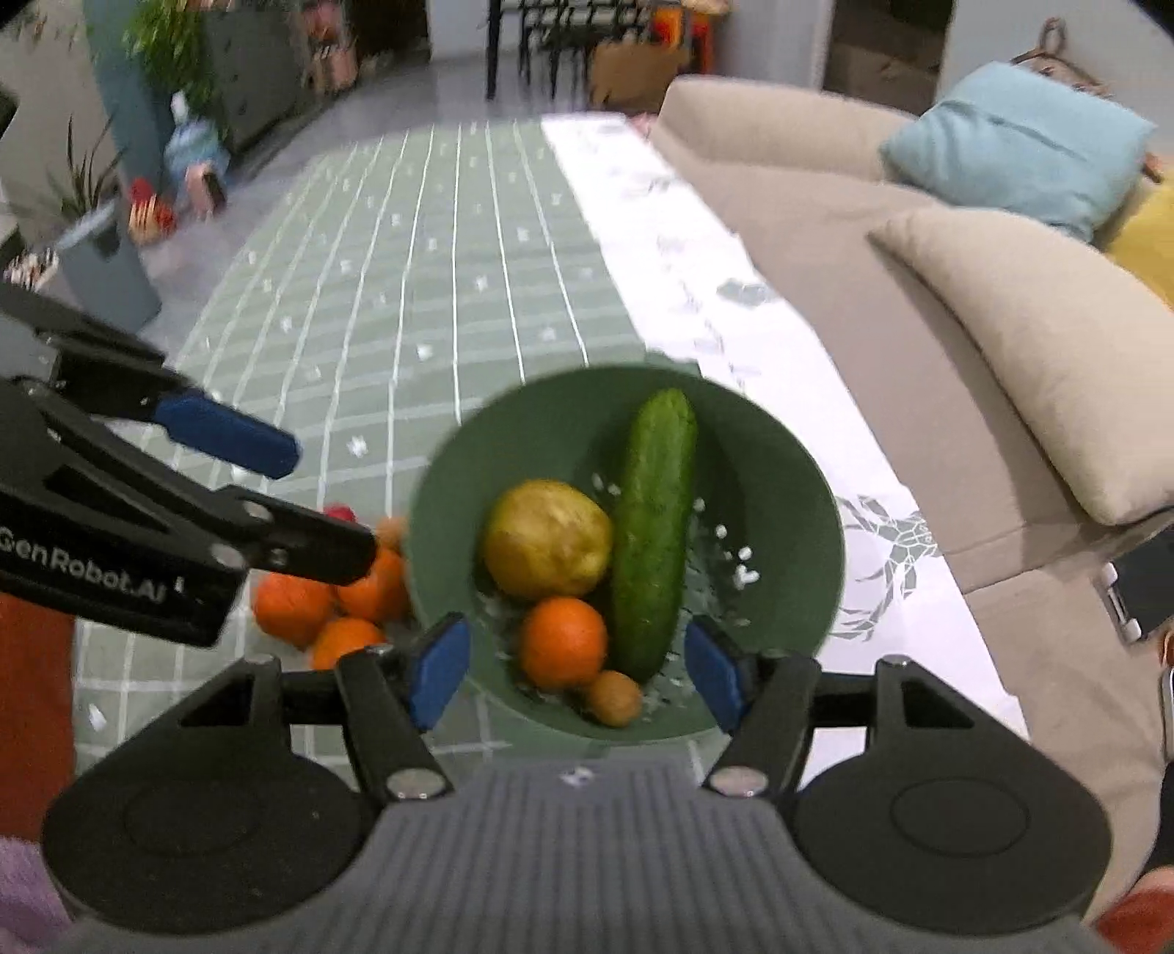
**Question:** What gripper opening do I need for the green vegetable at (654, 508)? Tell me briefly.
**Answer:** 3.5 centimeters, roughly.

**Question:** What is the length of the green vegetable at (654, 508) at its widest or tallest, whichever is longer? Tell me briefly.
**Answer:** It comes to about 14.7 centimeters.

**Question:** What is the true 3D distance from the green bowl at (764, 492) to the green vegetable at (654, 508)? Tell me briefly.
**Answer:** roughly 6.7 centimeters

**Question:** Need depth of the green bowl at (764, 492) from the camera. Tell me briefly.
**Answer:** It's 28.1 centimeters away.

